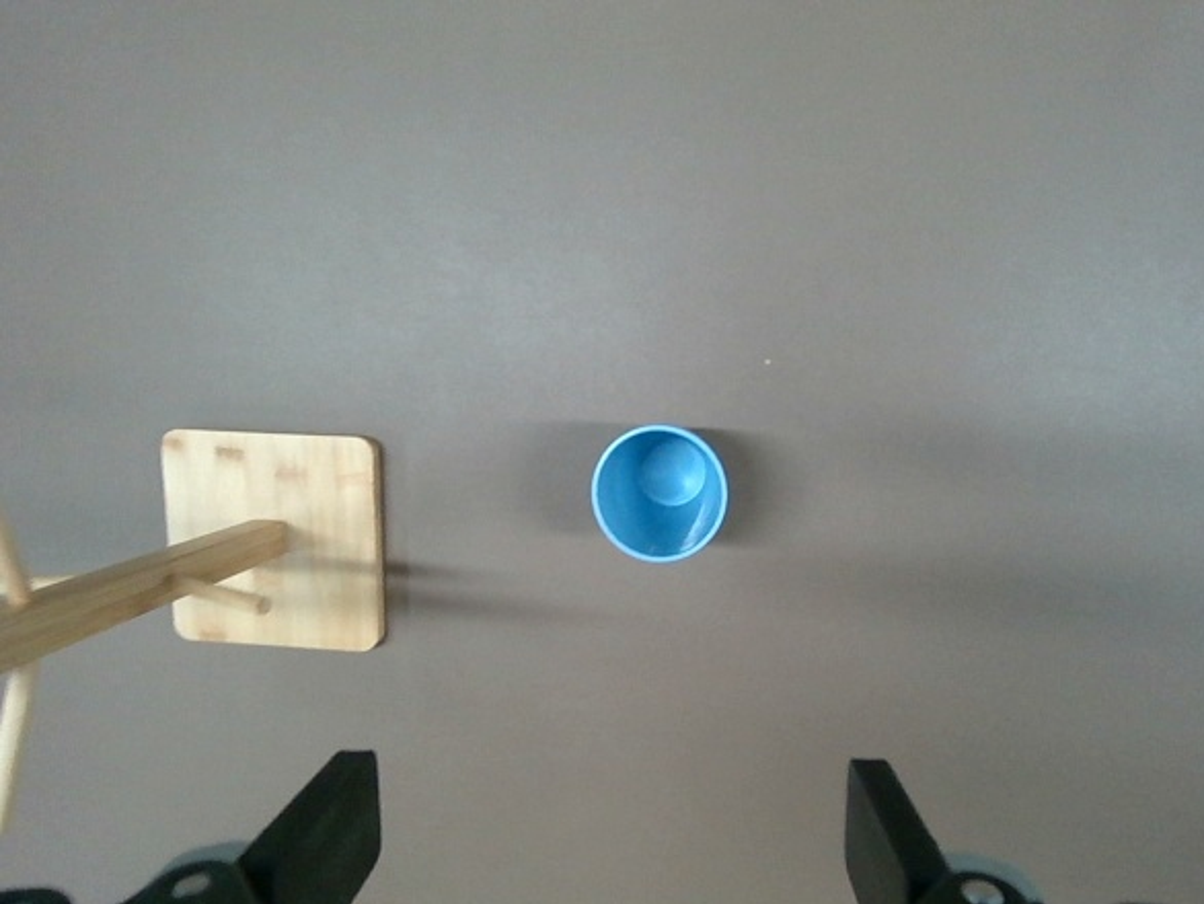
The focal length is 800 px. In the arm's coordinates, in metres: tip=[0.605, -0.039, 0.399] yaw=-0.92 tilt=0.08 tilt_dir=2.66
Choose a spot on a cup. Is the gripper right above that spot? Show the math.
Cup: pixel (658, 496)
Going straight down, the gripper lands at: (688, 536)
Offset right in the image ≈ -0.024 m
Offset up in the image ≈ 0.016 m
Image right, in the arm's axes = (cos(yaw), sin(yaw)) = (cos(-0.92), sin(-0.92)) = (0.606, -0.796)
Image up, in the arm's axes = (-sin(yaw), cos(yaw)) = (0.796, 0.606)
Move = offset right · image right + offset up · image up = -0.024 · (0.606, -0.796) + 0.016 · (0.796, 0.606) = (-0.002, 0.029) m
New position = tip + move = (0.605, -0.039) + (-0.002, 0.029) = (0.603, -0.010) m
Distance to move = √((-0.002)² + 0.029²) = 0.029 m
Lined up (within 0.02 m)? 0.029 ≥ 0.02, so no
